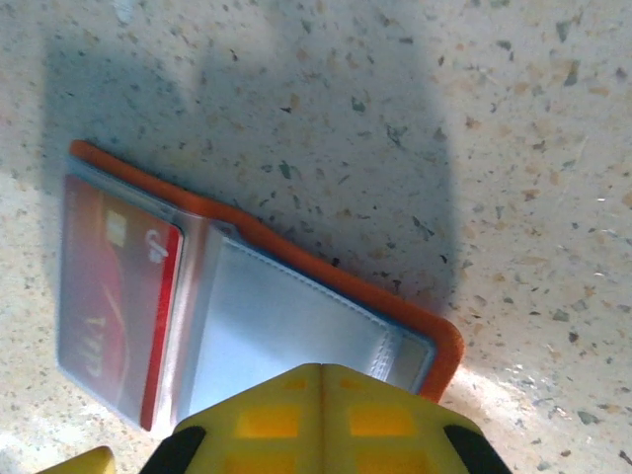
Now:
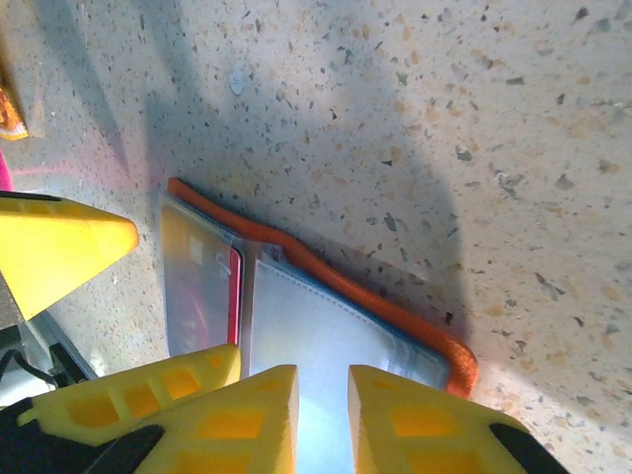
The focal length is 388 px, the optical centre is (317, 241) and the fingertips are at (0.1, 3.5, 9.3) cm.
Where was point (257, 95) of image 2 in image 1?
[148, 26]
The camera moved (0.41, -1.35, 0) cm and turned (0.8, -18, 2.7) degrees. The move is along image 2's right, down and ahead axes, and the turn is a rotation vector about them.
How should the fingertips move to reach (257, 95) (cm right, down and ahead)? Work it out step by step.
In image 1: (148, 26)
Lens distortion: small
Without the rotation = (148, 26) rotated by (-0.8, 18, -2.7) degrees = (271, 55)
Disparity in y = 55 - 95 = -40 px
Pixels from centre = 55 - 241 = -186 px
Depth = (focal length × move down - pixels from centre × move ahead) / disparity = (388 × (-1.35) - (-186) × 0) / (-40) = (-523.8 - 0) / (-40) = -523.8 / (-40) = 13.1 cm
Right of the camera = (x - centre x) × depth / focal length = (257 - 317) × 13.1 / 388 = -2.0 cm
Down from the camera = (y - centre y) × depth / focal length = (95 - 241) × 13.1 / 388 = -4.9 cm
From the fingertips = (right, down, depth) - fingertips = (-2.0, -4.9, 13.1) - (0.1, 3.5, 9.3) = (-2.1, -8.4, 3.8) cm
Between the fingers? no
